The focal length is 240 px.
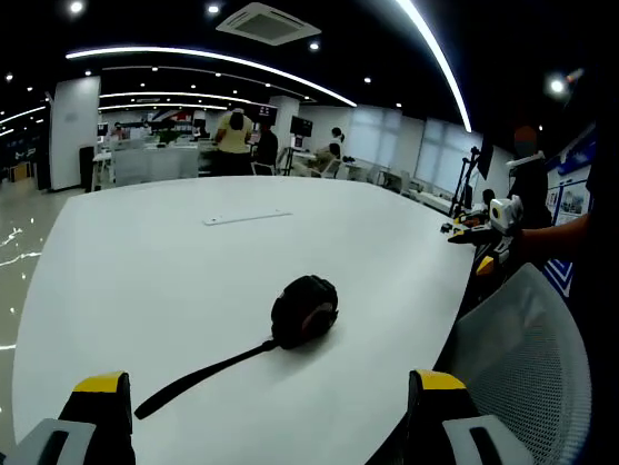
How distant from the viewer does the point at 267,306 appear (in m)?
0.341

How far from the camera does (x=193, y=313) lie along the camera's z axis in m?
0.290

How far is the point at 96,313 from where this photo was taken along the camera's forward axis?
0.724 feet

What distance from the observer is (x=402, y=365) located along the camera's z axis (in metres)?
0.277

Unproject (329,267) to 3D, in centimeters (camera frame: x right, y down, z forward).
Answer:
(4.3, 7.3, 49.5)

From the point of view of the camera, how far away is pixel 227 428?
0.156 m

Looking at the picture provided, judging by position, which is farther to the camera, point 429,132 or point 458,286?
point 429,132

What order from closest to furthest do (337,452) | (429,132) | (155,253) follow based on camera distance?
(337,452), (155,253), (429,132)

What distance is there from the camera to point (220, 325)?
28.3cm

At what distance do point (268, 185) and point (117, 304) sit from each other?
3.142 feet

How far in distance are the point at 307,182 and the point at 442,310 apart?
3.675 feet

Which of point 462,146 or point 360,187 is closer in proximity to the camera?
point 360,187

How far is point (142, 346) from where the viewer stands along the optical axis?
0.689ft

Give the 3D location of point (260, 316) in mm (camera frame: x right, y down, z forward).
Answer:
(-69, 120, 319)

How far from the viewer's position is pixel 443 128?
5004mm

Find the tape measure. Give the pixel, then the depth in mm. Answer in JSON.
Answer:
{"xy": [305, 308], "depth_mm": 256}

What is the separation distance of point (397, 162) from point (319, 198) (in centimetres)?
574.5

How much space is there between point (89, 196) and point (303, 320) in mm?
1008
